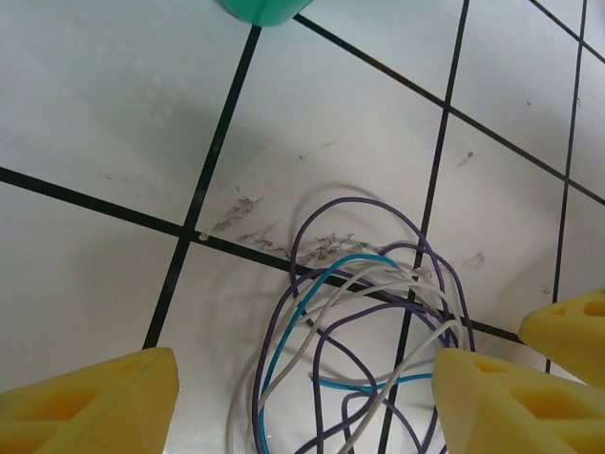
For the log: distance between the spot at (468, 91) and the spot at (22, 364) in inches?
roughly 8.6 inches
Is the spot at (147, 191) in front of the spot at (468, 91), as seen from the camera? (yes/no)
yes
Is the spot at (22, 364) in excess of 2 inches from the lens? (yes/no)
yes
Of the spot at (105, 186) and the spot at (409, 373), which one is farther from the camera?
the spot at (409, 373)
What's the range from the camera to the spot at (392, 107) in inches?
roughly 6.8 inches
